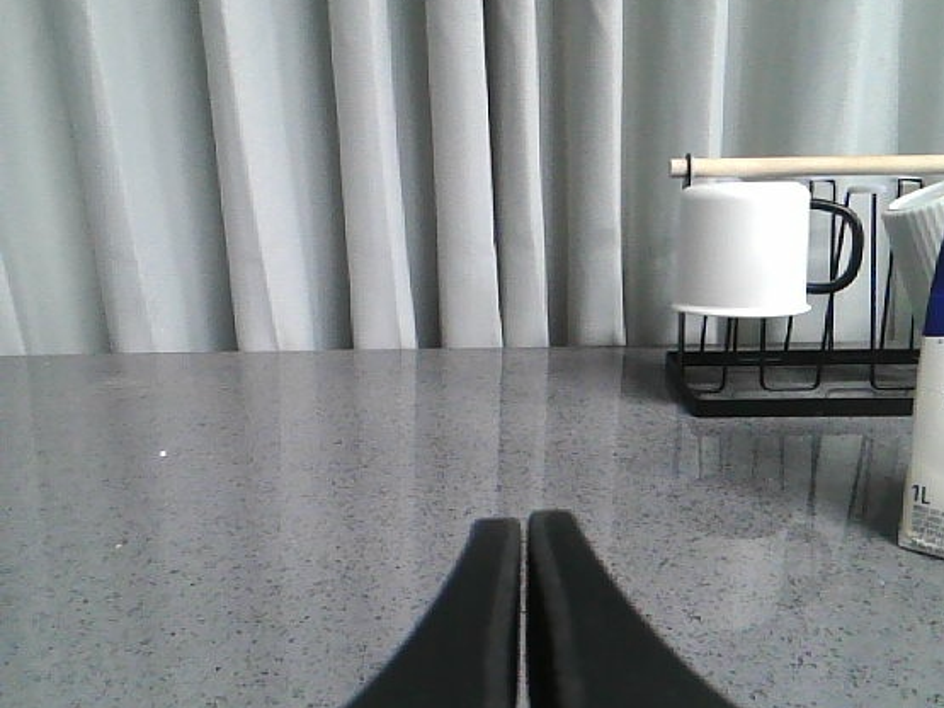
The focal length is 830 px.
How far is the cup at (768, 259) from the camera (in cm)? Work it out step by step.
True size ≈ 8.7 cm
Edge pixels: (768, 182), (768, 315)
Size in pixels = 315 - 182 = 133 px
Depth = focal length * true size / size in pixels = 830 * 8.7 / 133 = 54.3 cm
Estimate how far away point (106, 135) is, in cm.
71.6
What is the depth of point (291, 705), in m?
0.307
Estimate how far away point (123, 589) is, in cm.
38.5
